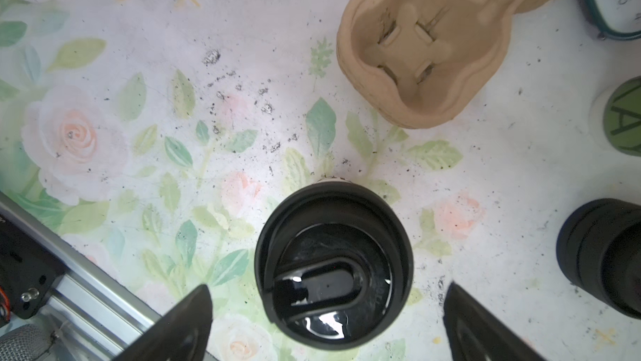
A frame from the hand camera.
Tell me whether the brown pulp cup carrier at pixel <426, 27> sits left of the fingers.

No

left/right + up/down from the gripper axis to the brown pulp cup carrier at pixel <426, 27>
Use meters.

0.086 m right / 0.093 m up

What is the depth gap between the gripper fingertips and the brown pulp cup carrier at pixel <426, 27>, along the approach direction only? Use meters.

About 0.163 m

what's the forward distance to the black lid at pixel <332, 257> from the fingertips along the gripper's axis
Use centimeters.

About 2.2 cm

